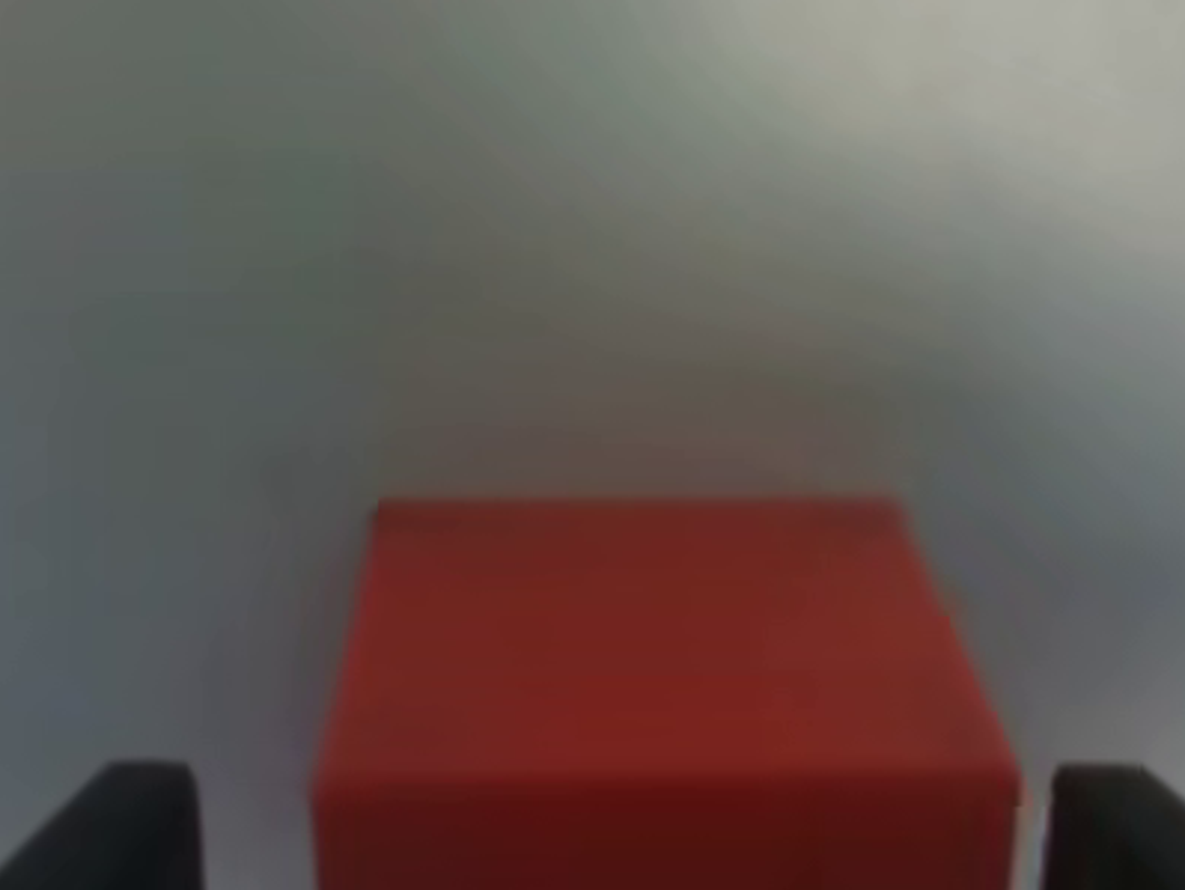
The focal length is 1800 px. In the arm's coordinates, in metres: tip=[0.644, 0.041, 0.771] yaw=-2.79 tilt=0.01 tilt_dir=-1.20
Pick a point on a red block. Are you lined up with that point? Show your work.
Red block: at (668, 784)
Where the gripper would land: (634, 829)
Gap right in the picture ~ 0.001 m
Gap up in the picture ~ 0.015 m
Picture right, in the arm's axes = (cos(yaw), sin(yaw)) = (cos(-2.79), sin(-2.79)) = (-0.939, -0.344)
Picture up, in the arm's axes = (-sin(yaw), cos(yaw)) = (0.344, -0.939)
Move = gap right * picture right + gap up * picture up = 0.001 * (-0.939, -0.344) + 0.015 * (0.344, -0.939) = (0.004, -0.014) m
Target = tip + move = (0.644, 0.041) + (0.004, -0.014) = (0.648, 0.027) m
Length of the move = sqrt(0.004**2 + (-0.014)**2) = 0.015 m
Lined up (within 0.02 m)? 0.015 < 0.02, so yes
